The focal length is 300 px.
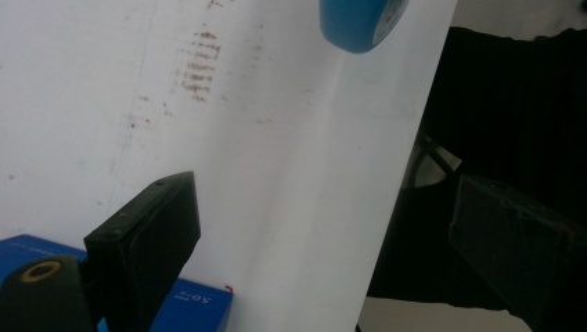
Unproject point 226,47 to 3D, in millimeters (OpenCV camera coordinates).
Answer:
(-69, -124, 313)

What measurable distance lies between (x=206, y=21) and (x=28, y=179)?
262mm

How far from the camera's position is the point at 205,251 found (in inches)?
12.90

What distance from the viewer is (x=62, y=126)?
0.32 meters

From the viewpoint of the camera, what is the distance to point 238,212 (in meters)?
0.32

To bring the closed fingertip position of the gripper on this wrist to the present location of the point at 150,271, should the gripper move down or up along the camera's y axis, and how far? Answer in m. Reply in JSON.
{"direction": "down", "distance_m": 0.018}

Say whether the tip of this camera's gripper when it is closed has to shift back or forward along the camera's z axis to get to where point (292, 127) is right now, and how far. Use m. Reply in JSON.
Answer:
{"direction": "forward", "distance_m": 0.204}

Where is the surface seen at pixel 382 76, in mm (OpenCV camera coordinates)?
(94, -93, 311)

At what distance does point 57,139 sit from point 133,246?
34.7 centimetres

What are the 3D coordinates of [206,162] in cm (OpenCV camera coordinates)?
(-9.1, -0.4, 32.1)

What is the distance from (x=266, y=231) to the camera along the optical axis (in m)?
0.32

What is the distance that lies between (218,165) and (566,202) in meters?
0.35

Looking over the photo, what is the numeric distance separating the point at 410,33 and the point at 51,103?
0.39 m

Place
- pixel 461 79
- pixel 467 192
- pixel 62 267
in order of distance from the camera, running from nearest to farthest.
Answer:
pixel 62 267
pixel 467 192
pixel 461 79

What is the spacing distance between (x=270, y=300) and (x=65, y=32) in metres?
0.36

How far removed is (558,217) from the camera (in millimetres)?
64

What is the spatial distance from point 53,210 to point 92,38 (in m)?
0.19

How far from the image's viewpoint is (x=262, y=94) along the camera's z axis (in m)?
0.32

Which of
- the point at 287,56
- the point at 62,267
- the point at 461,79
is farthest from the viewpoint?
the point at 461,79

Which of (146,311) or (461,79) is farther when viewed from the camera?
(461,79)

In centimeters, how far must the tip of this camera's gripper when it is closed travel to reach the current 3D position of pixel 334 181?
21.0

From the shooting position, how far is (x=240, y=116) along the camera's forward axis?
0.32 m

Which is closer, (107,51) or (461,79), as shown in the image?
(107,51)

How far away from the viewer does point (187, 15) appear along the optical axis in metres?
0.31

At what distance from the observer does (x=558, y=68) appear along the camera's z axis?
0.32m

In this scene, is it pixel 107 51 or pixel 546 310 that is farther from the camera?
pixel 107 51

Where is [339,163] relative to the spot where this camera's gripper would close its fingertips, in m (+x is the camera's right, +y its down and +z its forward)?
(0.040, -0.009, 0.206)
